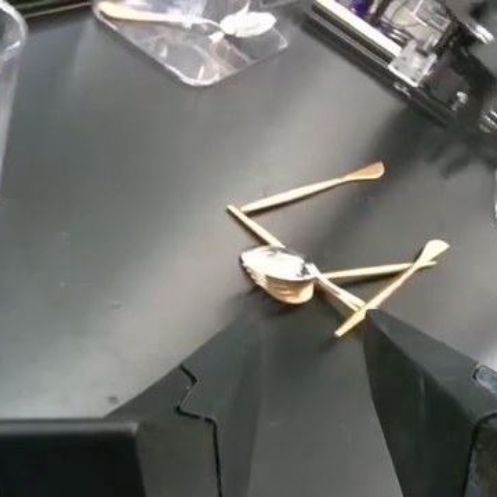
Is the gold spoon at pixel (369, 173) within a radius of 0.76 m around the gripper fingertips? (Y/N) Answer: Y.
